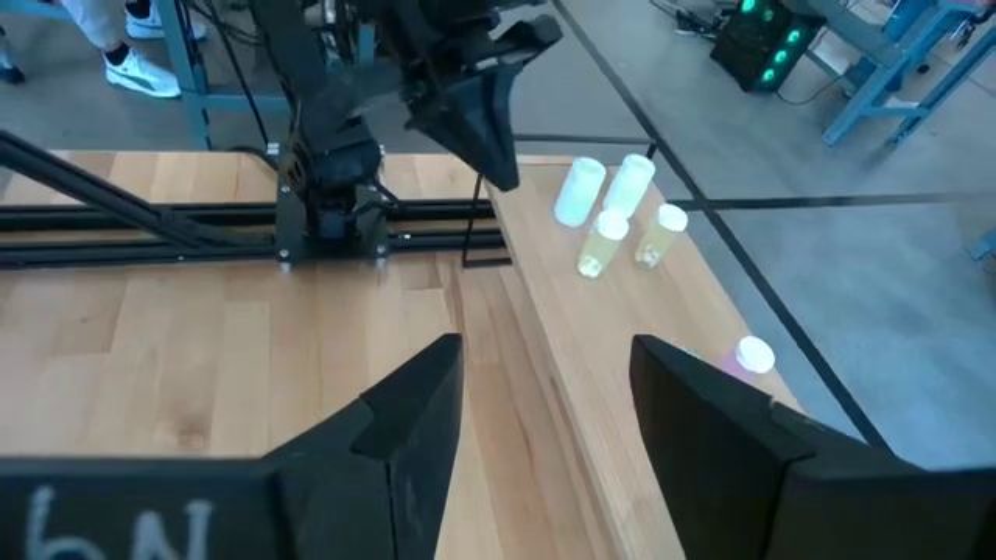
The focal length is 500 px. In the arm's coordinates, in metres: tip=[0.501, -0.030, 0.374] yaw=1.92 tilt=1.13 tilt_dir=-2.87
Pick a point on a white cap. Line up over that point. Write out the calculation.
White cap: pixel (755, 355)
Where the gripper would land: below the picture
Offset right in the picture ≈ 0.208 m
Offset up in the picture ≈ 0.147 m
Picture right, in the arm's axes = (cos(yaw), sin(yaw)) = (cos(1.92), sin(1.92)) = (-0.342, 0.940)
Picture up, in the arm's axes = (-sin(yaw), cos(yaw)) = (-0.940, -0.342)
Move = offset right * picture right + offset up * picture up = 0.208 * (-0.342, 0.940) + 0.147 * (-0.940, -0.342) = (-0.209, 0.145) m
Goal = tip + move = (0.501, -0.030) + (-0.209, 0.145) = (0.292, 0.115) m
Distance to move = sqrt((-0.209)^2 + 0.145^2) = 0.254 m
Lined up to begin with (within 0.02 m)? 0.254 >= 0.02, so no
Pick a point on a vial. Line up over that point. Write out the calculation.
Vial: pixel (610, 231)
Where the gripper would land: below the picture
Offset right in the picture ≈ 0.112 m
Offset up in the picture ≈ 0.255 m
Picture right, in the arm's axes = (cos(yaw), sin(yaw)) = (cos(1.92), sin(1.92)) = (-0.342, 0.940)
Picture up, in the arm's axes = (-sin(yaw), cos(yaw)) = (-0.940, -0.342)
Move = offset right * picture right + offset up * picture up = 0.112 * (-0.342, 0.940) + 0.255 * (-0.940, -0.342) = (-0.278, 0.018) m
Goal = tip + move = (0.501, -0.030) + (-0.278, 0.018) = (0.223, -0.012) m
Distance to move = sqrt((-0.278)^2 + 0.018^2) = 0.279 m
Lined up to begin with (within 0.02 m)? 0.279 >= 0.02, so no
